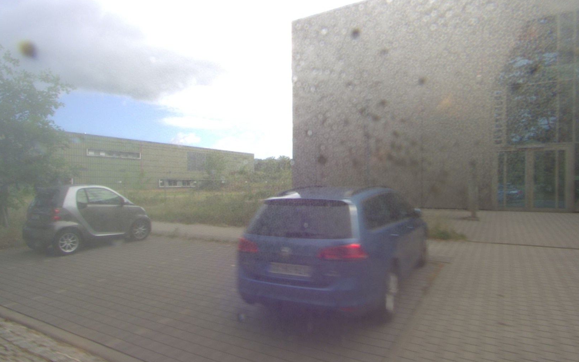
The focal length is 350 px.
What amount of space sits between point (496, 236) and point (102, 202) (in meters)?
10.4

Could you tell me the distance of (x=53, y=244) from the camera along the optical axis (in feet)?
25.7

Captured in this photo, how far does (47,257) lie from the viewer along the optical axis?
25.4 ft

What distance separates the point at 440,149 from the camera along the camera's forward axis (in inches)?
615

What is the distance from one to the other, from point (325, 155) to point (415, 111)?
195 inches

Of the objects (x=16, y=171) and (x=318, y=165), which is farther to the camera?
(x=318, y=165)

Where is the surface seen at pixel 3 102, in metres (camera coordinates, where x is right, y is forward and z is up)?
(-8.33, 10.33, 2.19)

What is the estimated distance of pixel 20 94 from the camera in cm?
1062

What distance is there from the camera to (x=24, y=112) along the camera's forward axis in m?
10.8

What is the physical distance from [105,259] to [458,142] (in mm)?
14083

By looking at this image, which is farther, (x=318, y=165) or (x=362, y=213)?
(x=318, y=165)

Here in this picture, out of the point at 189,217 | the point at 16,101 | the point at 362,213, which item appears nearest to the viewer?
the point at 362,213

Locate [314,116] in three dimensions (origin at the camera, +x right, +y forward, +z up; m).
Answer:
(1.36, 19.01, 3.34)

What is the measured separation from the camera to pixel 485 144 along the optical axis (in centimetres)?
1468

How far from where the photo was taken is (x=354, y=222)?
3480 mm

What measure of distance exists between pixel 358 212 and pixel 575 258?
18.0 feet

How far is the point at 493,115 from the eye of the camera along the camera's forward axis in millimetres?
14578

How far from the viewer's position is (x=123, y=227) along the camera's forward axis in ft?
30.2

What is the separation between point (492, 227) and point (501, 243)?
8.63ft

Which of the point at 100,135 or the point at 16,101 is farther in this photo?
the point at 100,135

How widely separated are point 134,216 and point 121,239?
0.87 m

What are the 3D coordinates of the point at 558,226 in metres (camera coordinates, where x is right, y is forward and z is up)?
(7.81, 10.03, -1.28)

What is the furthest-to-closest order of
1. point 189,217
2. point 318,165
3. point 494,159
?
point 318,165 > point 494,159 > point 189,217
